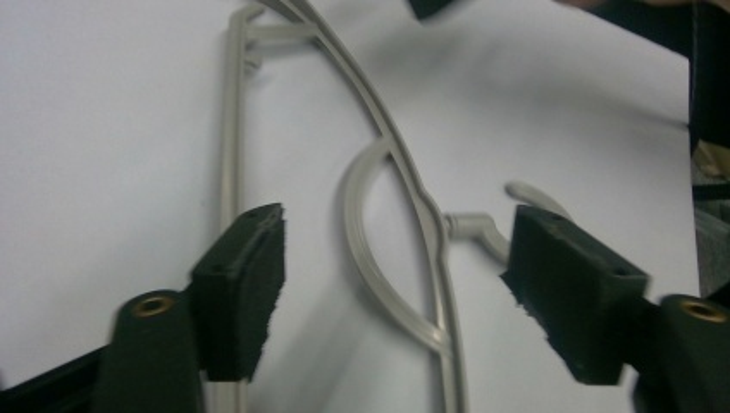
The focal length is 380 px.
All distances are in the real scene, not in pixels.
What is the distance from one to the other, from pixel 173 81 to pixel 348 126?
11.0 centimetres

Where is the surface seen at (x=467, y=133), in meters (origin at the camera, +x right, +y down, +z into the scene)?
(0.070, -0.050, 0.256)

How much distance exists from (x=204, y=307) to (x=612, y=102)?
0.355 meters

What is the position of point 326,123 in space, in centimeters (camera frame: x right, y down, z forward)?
(-2.4, -5.3, 23.4)

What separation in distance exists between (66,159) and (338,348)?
16.3 centimetres

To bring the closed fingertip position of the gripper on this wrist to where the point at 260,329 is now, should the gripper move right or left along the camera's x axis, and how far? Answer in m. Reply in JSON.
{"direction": "left", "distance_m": 0.033}

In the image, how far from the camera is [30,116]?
193 millimetres

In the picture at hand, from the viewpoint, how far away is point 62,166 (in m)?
0.182

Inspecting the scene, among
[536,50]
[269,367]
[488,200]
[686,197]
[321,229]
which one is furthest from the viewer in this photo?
[536,50]

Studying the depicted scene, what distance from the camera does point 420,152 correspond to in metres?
0.237

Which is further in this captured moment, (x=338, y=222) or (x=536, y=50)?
(x=536, y=50)

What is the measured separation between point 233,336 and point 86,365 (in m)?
0.023

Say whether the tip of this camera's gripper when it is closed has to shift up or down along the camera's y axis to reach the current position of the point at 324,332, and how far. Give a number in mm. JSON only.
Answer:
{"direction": "down", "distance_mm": 48}

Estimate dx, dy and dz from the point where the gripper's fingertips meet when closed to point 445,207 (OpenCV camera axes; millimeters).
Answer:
(37, -7, 104)

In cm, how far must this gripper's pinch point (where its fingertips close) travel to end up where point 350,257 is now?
7.7

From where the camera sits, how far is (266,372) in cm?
15.1

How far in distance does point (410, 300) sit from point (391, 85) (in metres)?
0.159

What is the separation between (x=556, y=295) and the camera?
79 millimetres

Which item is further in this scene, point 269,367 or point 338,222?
point 338,222

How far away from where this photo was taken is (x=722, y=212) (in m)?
1.291

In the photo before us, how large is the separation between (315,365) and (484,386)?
2.99 inches

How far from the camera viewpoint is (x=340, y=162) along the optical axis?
0.219 metres

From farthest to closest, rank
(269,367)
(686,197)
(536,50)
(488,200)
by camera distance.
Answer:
(536,50) → (686,197) → (488,200) → (269,367)

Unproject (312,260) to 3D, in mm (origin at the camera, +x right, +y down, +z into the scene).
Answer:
(-26, 26, 182)

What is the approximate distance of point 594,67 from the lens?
1.103 ft

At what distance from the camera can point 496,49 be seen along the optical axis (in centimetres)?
32.2

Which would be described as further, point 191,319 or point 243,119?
point 243,119
